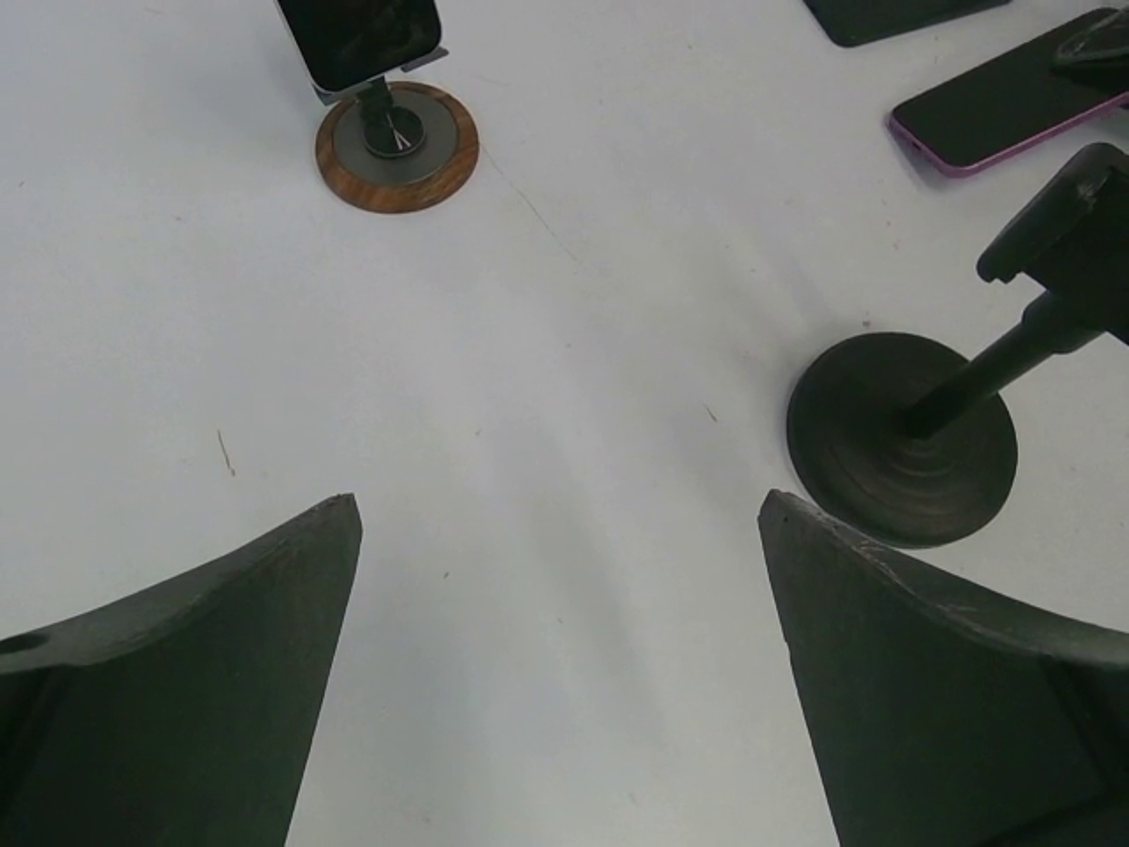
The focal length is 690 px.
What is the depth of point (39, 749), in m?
0.062
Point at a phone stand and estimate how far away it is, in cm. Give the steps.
Pixel: (397, 145)
Edge pixels: (332, 188), (462, 108)
Apparent size = √((462 - 332)² + (188 - 108)²) = 153 px
True size ≈ 9.1 cm
Depth = focal length × true size / apparent size = 690 × 9.1 / 153 = 41.0 cm
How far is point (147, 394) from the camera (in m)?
0.337
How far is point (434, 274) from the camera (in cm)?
36.9
